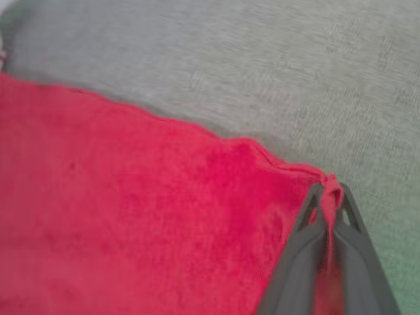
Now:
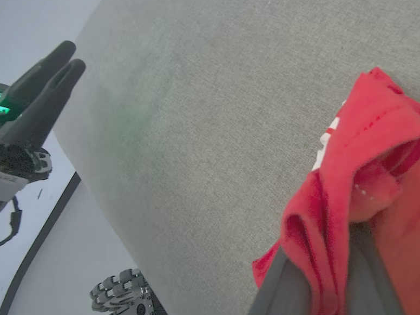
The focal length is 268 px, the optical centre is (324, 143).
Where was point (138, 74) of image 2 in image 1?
out of view
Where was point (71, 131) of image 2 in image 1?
out of view
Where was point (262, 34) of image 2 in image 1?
out of view
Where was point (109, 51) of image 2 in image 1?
out of view
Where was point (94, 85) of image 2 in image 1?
out of view
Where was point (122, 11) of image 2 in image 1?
out of view
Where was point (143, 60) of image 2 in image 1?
out of view
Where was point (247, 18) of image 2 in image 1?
out of view
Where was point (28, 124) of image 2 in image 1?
out of view
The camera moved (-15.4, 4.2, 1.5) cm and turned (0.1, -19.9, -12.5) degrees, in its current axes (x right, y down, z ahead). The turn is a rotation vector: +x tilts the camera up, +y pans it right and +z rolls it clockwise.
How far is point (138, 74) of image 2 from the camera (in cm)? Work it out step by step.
Same point in image 1: out of view, so can't triangulate
Depth by eye ≈ 30.1 cm
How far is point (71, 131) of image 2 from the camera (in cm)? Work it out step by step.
Same point in image 1: out of view, so can't triangulate
Depth by eye ≈ 35.5 cm
